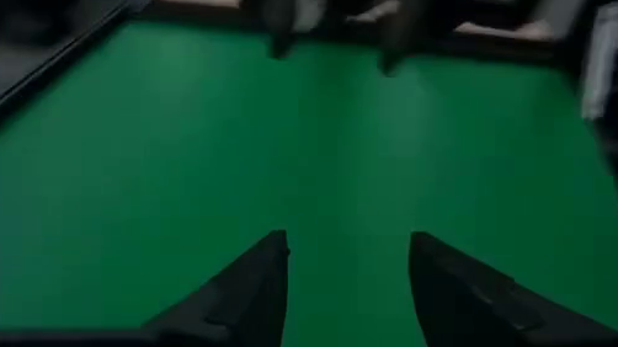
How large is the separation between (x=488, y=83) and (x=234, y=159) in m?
0.383

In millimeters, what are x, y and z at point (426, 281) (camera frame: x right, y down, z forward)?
(27, 25, 90)

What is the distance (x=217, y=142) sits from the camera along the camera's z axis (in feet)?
1.556

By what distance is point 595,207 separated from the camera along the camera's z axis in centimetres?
40.9

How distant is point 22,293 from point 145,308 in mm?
107

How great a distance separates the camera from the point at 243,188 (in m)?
0.423

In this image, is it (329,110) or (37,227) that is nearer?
(37,227)

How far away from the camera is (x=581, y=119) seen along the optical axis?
51.5cm

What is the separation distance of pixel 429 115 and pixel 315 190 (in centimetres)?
20.0

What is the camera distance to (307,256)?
0.364 metres

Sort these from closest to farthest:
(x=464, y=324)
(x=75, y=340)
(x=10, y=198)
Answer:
(x=75, y=340), (x=464, y=324), (x=10, y=198)

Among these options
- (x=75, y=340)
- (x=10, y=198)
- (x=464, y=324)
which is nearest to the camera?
(x=75, y=340)

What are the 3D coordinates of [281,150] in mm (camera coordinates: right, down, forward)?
(-32, -26, 465)

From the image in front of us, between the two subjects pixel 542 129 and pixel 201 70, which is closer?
pixel 542 129

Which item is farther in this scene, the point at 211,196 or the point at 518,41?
the point at 518,41

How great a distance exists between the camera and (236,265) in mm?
82

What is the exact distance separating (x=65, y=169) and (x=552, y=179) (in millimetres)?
540

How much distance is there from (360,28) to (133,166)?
40.9 centimetres

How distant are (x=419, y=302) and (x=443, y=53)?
61.3 cm

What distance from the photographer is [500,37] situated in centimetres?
64.9

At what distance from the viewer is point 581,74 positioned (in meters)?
0.584

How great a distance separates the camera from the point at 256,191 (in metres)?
0.420

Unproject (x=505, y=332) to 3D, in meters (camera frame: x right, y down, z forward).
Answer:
(0.030, 0.025, 0.060)
